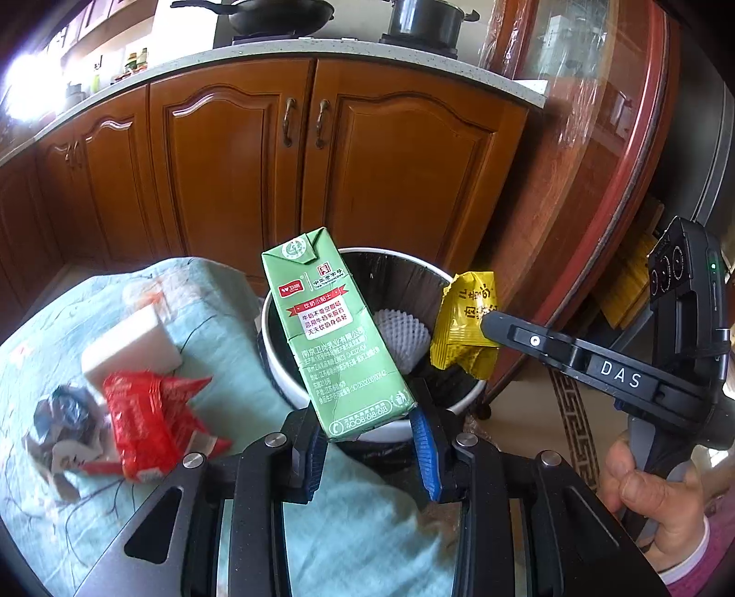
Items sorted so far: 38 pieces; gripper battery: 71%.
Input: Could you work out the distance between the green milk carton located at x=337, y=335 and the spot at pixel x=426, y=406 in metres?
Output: 0.039 meters
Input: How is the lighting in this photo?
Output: The scene is mostly well lit, with a very bright, washed-out patch at the upper left.
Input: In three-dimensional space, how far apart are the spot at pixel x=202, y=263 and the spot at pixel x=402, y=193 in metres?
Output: 0.488 meters
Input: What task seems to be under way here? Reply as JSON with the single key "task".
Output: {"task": "putting rubbish into a bin"}
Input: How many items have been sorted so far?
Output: 38 pieces
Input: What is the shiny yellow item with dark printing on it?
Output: It is a crumpled yellow snack or food wrapper.
